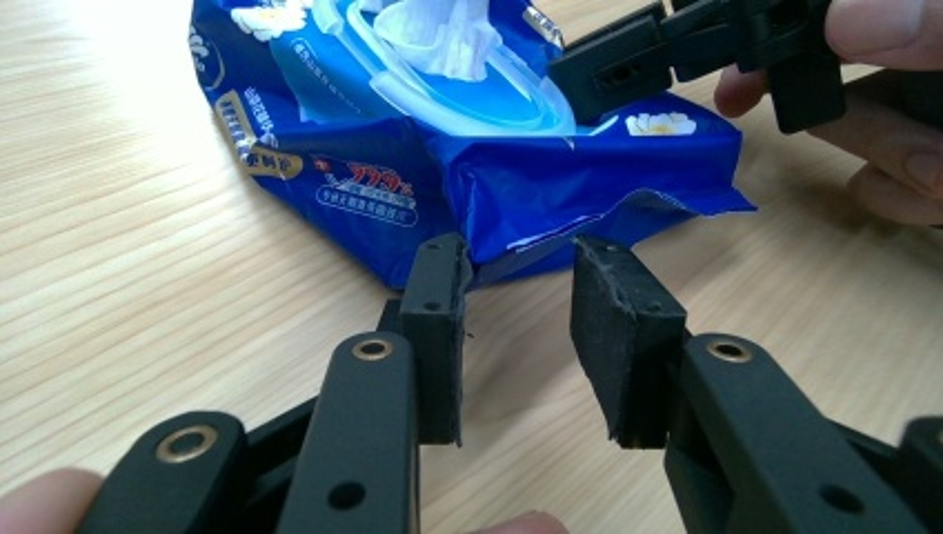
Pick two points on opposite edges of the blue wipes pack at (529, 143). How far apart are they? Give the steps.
Physical size ≈ 16.6 cm
Opposite edges: (232, 143), (739, 143)
Apparent size = 739 - 232 = 507 px
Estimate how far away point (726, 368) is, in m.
0.067
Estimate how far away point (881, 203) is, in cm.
17.6
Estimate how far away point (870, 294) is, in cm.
16.9
